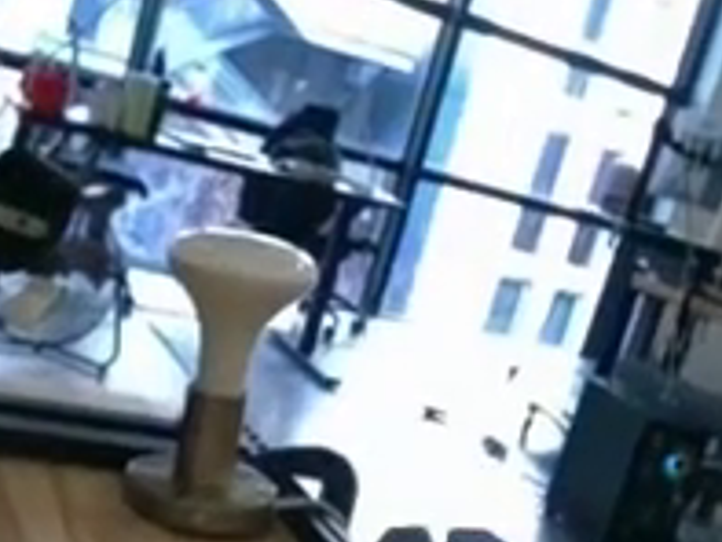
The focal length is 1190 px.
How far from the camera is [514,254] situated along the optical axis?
547.2 cm

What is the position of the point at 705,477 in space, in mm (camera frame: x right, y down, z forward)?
(1056, 636, 3622)

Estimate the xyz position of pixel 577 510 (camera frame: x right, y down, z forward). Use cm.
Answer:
(67.8, 75.4, 369.7)

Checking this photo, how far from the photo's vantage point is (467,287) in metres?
5.446

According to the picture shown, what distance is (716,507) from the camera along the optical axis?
3713mm

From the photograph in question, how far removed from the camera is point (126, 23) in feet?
15.726

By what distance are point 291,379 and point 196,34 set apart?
146.0 cm

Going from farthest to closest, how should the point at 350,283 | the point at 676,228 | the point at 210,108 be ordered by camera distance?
the point at 350,283 → the point at 210,108 → the point at 676,228

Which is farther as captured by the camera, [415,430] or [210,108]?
[210,108]

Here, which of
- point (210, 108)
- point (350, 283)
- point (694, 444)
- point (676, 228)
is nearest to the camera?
point (694, 444)

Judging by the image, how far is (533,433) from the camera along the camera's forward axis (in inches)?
175.60

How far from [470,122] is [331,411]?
5.508 feet

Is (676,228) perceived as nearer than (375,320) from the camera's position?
Yes

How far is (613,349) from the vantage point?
4.477m

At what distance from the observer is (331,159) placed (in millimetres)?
5086

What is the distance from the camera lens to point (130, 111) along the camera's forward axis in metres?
4.384

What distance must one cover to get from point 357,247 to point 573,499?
186.1 centimetres

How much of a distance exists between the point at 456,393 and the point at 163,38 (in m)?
1.847

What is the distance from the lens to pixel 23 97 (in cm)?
432.2

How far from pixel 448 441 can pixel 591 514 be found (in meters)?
0.847

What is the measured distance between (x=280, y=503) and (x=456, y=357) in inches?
177.95

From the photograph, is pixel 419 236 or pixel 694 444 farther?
pixel 419 236

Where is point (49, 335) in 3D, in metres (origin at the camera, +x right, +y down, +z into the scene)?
(-1.021, 0.213, 3.896)
